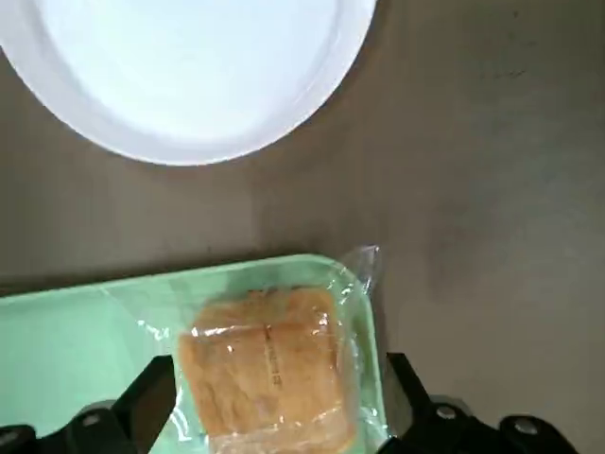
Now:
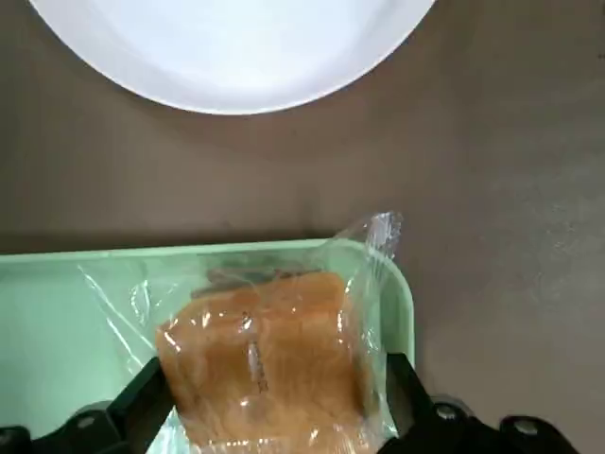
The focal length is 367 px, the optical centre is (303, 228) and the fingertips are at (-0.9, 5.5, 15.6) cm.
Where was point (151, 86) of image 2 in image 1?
[144, 150]
